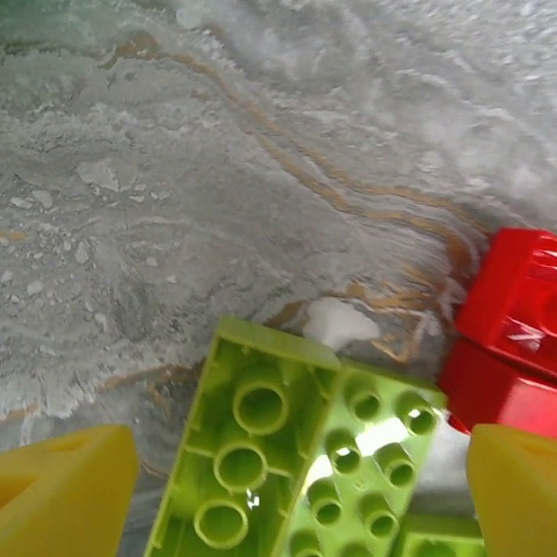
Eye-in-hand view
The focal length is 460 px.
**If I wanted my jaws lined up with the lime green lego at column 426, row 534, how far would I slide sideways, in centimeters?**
3.6 to the right

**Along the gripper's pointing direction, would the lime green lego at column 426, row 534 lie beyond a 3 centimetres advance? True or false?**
False.

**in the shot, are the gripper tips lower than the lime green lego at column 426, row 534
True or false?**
False.

